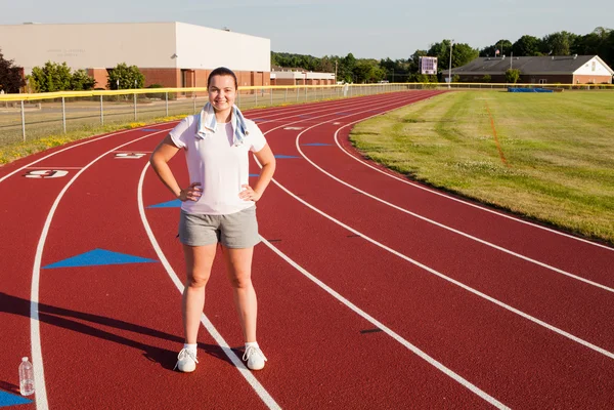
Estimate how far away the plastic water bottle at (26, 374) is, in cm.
412.9
